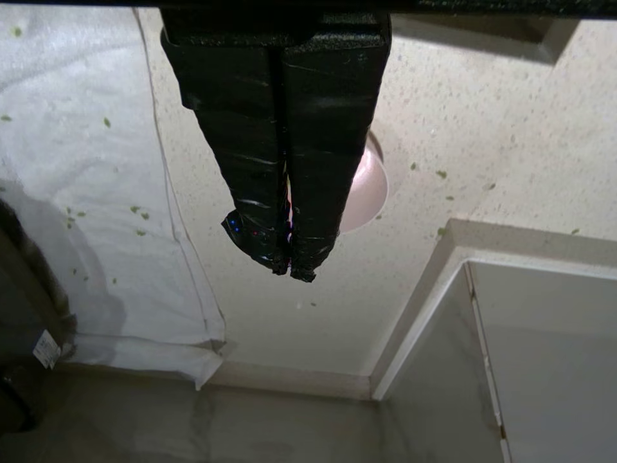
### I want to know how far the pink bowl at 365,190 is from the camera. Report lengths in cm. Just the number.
40.0

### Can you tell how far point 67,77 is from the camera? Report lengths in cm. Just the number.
35.6

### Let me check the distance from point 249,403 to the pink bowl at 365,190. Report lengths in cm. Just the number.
48.0

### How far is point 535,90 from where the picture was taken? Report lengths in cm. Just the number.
32.6

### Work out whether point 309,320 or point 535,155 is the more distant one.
point 309,320

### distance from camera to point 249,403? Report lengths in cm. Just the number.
71.6

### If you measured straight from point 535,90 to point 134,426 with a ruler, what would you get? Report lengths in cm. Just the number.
71.0

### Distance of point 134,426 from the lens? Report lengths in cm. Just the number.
67.9

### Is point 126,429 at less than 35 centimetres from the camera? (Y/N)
N

